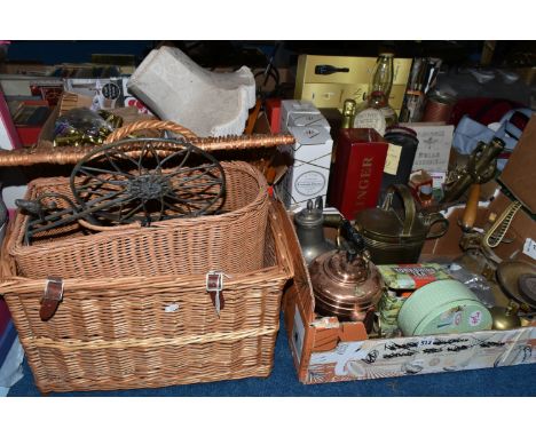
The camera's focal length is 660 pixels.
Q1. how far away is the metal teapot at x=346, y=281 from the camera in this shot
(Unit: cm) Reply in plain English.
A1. The metal teapot at x=346, y=281 is at a depth of 150.0 cm.

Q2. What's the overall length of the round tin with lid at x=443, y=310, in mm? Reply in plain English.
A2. The span of the round tin with lid at x=443, y=310 along its longest direction is 204 mm.

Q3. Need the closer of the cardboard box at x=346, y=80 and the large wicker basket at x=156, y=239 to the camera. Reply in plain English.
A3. Looking at the cardboard box at x=346, y=80 and the large wicker basket at x=156, y=239, the camera sits closer to the large wicker basket.

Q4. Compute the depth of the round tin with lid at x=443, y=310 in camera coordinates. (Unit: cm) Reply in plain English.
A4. From the viewpoint of this photo, the round tin with lid at x=443, y=310 is 149.7 cm away.

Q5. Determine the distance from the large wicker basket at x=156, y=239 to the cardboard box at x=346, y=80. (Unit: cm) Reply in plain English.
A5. The direct distance between the large wicker basket at x=156, y=239 and the cardboard box at x=346, y=80 works out to 92.9 cm.

